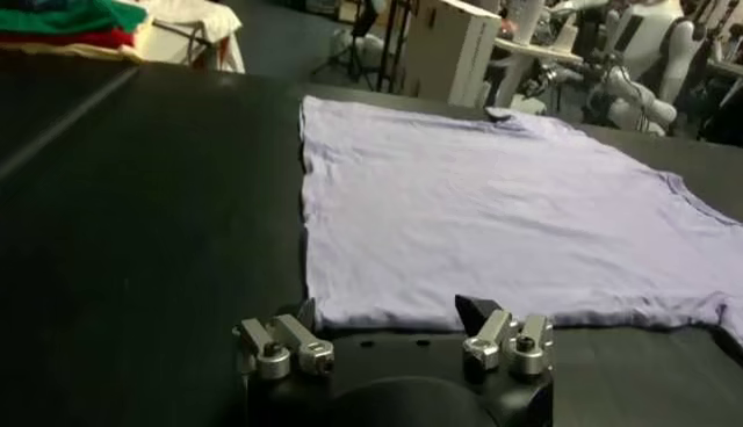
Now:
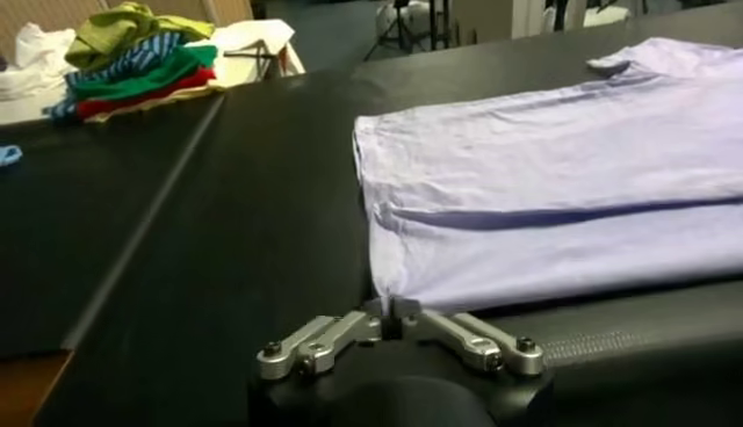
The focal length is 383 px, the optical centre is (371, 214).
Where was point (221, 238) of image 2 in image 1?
[72, 238]
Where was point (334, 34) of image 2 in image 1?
[286, 40]
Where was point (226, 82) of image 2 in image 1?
[146, 55]
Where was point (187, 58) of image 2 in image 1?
[102, 12]
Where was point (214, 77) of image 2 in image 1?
[131, 43]
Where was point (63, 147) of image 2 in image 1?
out of view
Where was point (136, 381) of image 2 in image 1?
out of view
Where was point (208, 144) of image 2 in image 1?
[97, 118]
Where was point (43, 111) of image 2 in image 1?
out of view
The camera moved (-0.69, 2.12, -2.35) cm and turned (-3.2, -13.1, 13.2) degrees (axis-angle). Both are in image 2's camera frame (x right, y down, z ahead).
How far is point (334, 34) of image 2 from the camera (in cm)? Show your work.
Match in image 1: (286, 40)
Lens distortion: small
Corrected for the turn = (286, 40) rotated by (3.2, 13.1, -13.2) degrees = (334, 34)
Shift in x = 334 − 334 = 0 px, too small to triangulate
Depth by eye ≈ 404.7 cm
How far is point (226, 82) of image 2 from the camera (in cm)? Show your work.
Match in image 1: (146, 55)
Lens distortion: small
Corrected for the turn = (146, 55) rotated by (3.2, 13.1, -13.2) degrees = (219, 90)
Shift in y = 90 − 82 = 8 px, too small to triangulate
Depth by eye ≈ 68.1 cm
